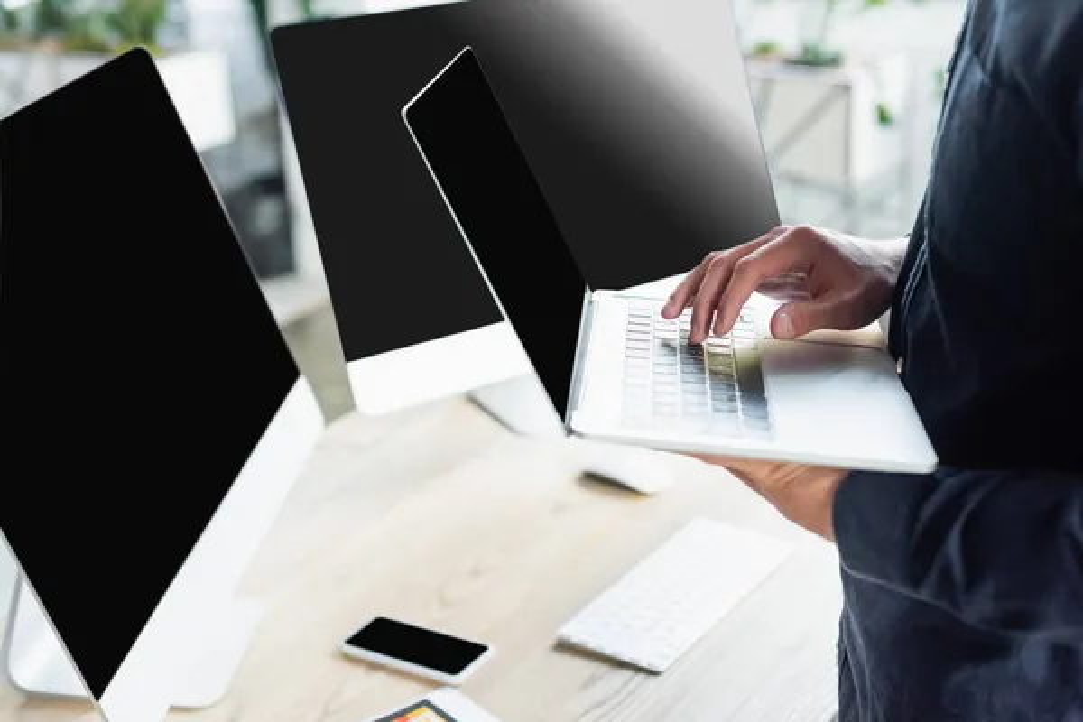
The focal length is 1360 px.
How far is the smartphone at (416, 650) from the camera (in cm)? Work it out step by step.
Edges: (353, 633), (477, 668)
True size across the view: about 10.6 cm
Apparent size = sqrt((477 - 353)^2 + (668 - 633)^2) = 129 px
Distance from the camera = focal length * true size / apparent size = 1360 * 10.6 / 129 = 111.8 cm
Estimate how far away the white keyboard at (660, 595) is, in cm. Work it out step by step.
Edges: (558, 640), (791, 546)
True size across the view: about 22.1 cm
Apparent size = sqrt((791 - 558)^2 + (640 - 546)^2) = 251 px
Distance from the camera = focal length * true size / apparent size = 1360 * 22.1 / 251 = 119.7 cm
